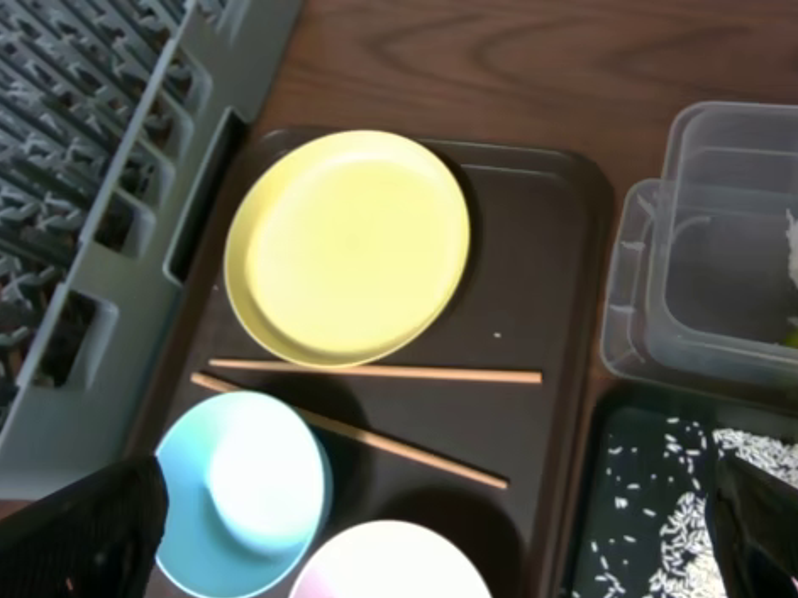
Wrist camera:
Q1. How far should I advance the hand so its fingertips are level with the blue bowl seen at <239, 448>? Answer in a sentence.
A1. Looking down the gripper's axis, the fingertips are behind the blue bowl seen at <239, 448> by 22.6 centimeters.

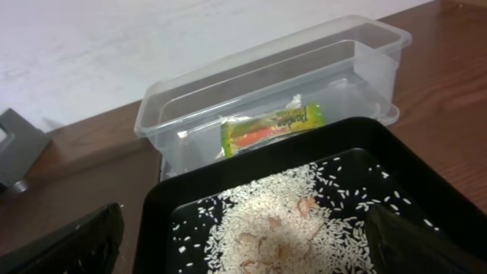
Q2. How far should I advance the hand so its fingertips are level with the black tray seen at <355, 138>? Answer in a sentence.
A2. Looking down the gripper's axis, the fingertips are behind the black tray seen at <355, 138> by 19.6 centimeters.

